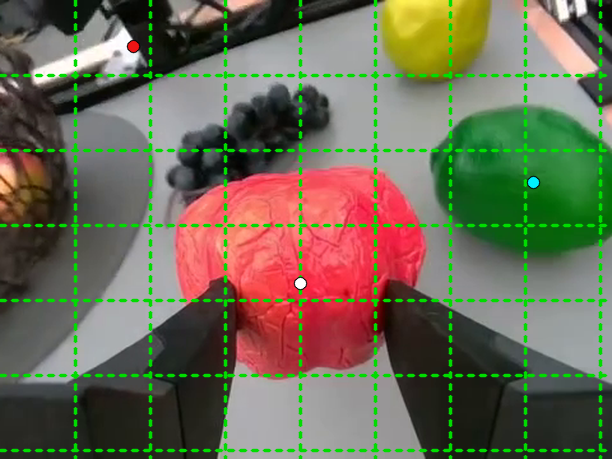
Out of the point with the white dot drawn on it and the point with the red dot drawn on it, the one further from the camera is the point with the red dot drawn on it.
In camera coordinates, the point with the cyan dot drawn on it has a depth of 7 inches.
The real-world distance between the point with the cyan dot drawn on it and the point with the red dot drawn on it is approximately 19 inches.
